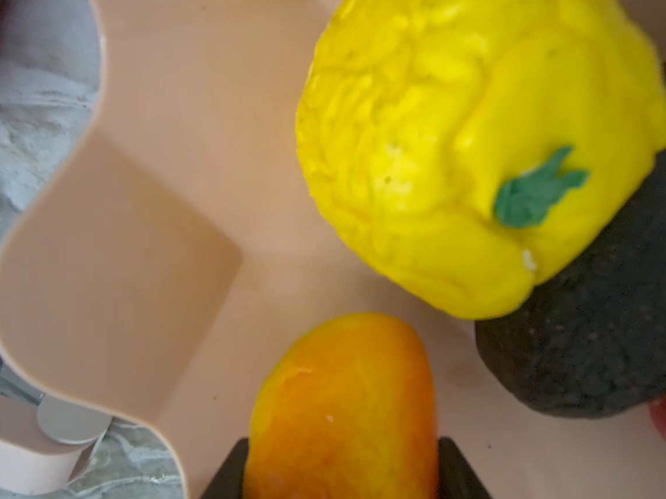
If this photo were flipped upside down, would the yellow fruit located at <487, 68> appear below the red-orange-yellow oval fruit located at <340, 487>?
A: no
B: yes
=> B
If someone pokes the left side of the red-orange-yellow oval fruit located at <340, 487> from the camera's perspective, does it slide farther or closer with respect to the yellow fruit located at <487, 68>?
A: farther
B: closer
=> B
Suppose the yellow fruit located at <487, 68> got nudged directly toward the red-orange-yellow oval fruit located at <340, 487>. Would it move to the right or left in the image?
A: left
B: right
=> A
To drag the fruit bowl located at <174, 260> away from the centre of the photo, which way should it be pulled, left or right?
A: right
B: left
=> B
